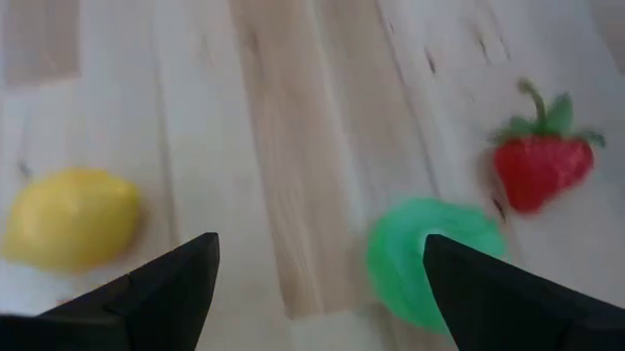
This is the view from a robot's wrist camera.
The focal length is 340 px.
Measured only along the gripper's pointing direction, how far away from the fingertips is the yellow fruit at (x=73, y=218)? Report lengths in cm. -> 2.2 cm.
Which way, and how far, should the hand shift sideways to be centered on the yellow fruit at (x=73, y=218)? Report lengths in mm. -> 95 mm left.
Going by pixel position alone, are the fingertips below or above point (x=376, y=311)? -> Above.
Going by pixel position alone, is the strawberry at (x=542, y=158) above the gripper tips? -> Yes.
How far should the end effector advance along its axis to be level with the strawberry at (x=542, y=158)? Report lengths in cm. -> 2.7 cm.
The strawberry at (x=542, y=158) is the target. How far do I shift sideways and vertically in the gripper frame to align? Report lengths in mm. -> 84 mm right; 22 mm up.
